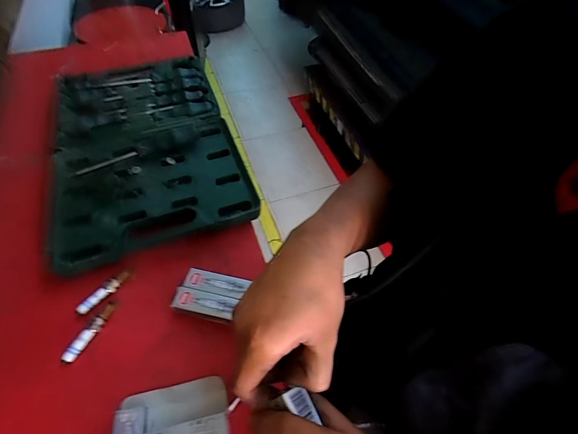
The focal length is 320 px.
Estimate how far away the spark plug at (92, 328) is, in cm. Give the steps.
Edges: (116, 301), (63, 362)
Real size ≈ 8.8 cm
Size in pixels = √((116 - 63)² + (362 - 301)²) = 81 px
Distance from the camera = focal length × real size / size in pixels = 320 × 8.8 / 81 = 34.8 cm
